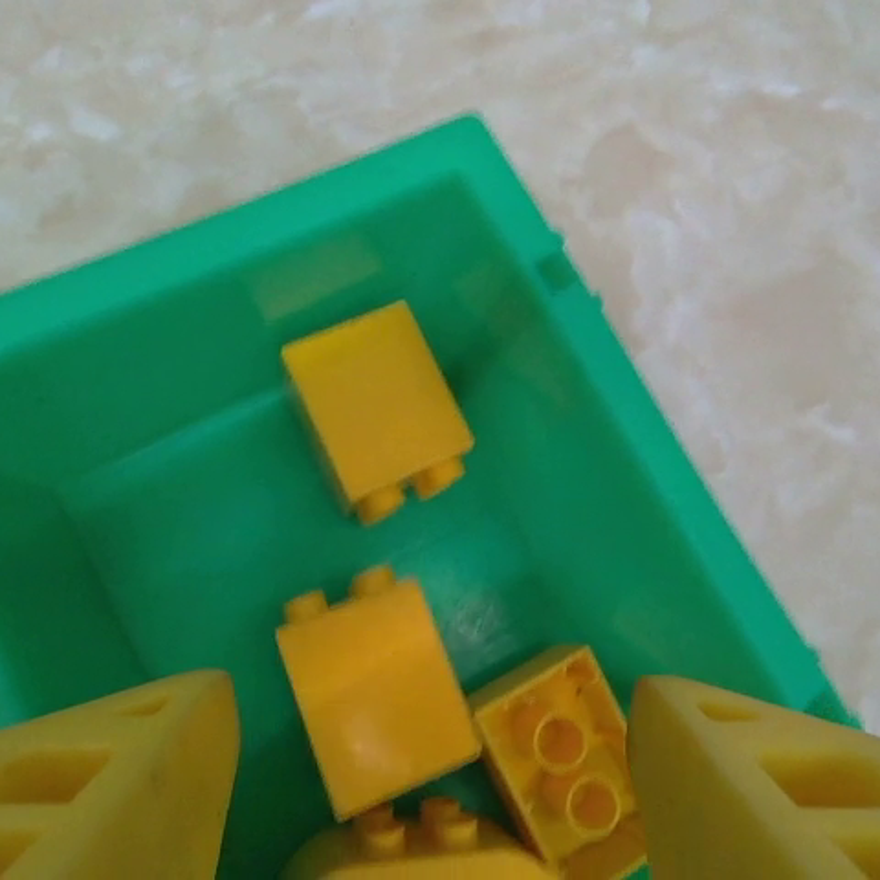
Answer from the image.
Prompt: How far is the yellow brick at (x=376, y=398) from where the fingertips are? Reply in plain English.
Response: The gap between the jaw tips and the yellow brick at (x=376, y=398) is about 0.084 meters.

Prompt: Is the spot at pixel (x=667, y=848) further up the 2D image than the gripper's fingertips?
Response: No.

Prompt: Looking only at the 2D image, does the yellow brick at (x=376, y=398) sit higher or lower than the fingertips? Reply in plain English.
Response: The yellow brick at (x=376, y=398) is higher in the 2D image.

